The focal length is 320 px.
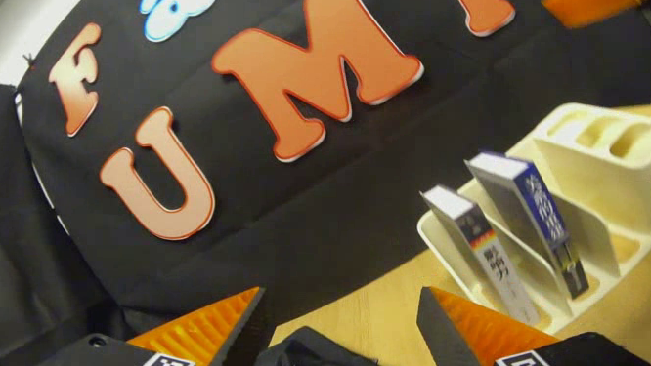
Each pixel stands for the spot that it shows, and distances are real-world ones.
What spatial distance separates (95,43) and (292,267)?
36.03 inches

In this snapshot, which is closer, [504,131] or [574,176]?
[574,176]

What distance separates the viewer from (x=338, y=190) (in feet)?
2.287

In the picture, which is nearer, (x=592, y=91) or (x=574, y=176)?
(x=574, y=176)

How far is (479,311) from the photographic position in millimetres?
116

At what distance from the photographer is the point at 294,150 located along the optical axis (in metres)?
0.666

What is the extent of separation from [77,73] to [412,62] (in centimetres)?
96.4

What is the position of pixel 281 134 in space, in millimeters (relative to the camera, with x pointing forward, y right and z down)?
(654, -96, -118)

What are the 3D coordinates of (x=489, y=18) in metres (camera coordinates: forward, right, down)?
(0.557, 0.384, -0.427)

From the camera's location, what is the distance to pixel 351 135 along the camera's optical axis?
0.656m

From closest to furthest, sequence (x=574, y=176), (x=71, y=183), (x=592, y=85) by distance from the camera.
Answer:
(x=574, y=176), (x=592, y=85), (x=71, y=183)

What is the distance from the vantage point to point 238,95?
0.638 meters

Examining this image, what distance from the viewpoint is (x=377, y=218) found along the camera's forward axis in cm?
72.1

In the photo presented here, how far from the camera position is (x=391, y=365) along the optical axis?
448mm

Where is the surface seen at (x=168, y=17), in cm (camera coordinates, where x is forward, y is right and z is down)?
(60.7, -40.3, -45.9)

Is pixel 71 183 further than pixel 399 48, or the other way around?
pixel 71 183

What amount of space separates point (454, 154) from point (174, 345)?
69.7cm

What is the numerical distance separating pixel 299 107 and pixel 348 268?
46.3 cm

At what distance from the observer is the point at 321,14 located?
0.574m

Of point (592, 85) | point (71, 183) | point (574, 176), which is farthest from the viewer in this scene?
point (71, 183)

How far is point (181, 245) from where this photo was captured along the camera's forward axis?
77.4cm

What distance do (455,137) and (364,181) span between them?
0.239 meters

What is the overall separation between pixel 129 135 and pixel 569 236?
36.97 inches
